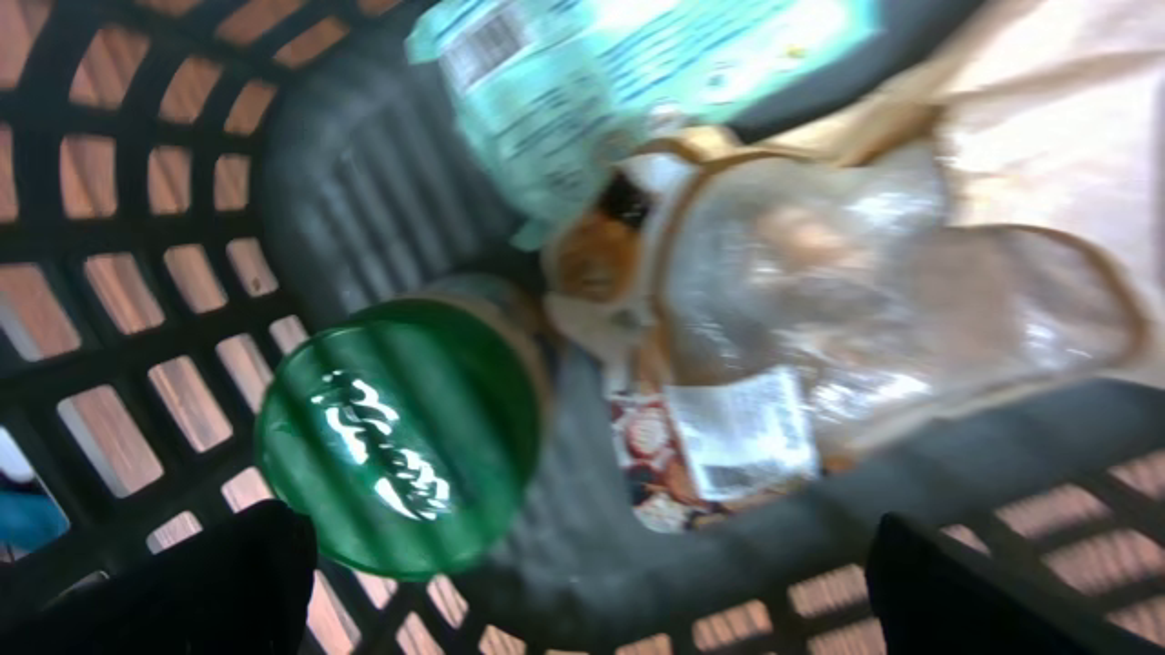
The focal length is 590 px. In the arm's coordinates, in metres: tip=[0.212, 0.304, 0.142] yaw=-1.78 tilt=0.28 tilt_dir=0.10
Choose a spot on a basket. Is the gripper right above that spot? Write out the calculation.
Basket: at (228, 133)
Going straight down, the gripper lands at: (609, 383)
Offset right in the picture ~ -0.118 m
Offset up in the picture ~ 0.075 m
Picture right, in the arm's axes = (cos(yaw), sin(yaw)) = (cos(-1.78), sin(-1.78)) = (-0.208, -0.978)
Picture up, in the arm's axes = (-sin(yaw), cos(yaw)) = (0.978, -0.208)
Move = offset right * picture right + offset up * picture up = -0.118 * (-0.208, -0.978) + 0.075 * (0.978, -0.208) = (0.098, 0.100) m
Goal = tip + move = (0.212, 0.304) + (0.098, 0.100) = (0.310, 0.404) m
Length of the move = sqrt(0.098**2 + 0.100**2) = 0.140 m
Lined up (within 0.02 m)? 0.140 >= 0.02, so no
